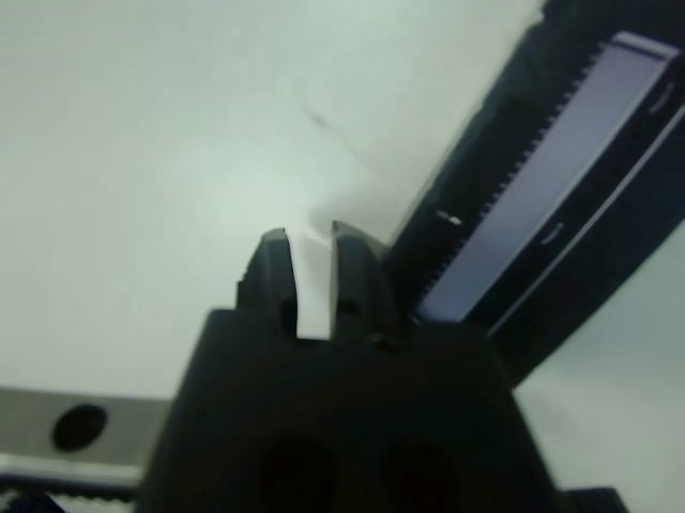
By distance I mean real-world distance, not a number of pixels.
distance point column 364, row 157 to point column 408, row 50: 3.6 cm
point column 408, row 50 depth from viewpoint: 10.2 cm
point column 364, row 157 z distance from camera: 11.7 cm
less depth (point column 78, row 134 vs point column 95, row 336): point column 78, row 134
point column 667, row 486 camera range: 12.2 cm
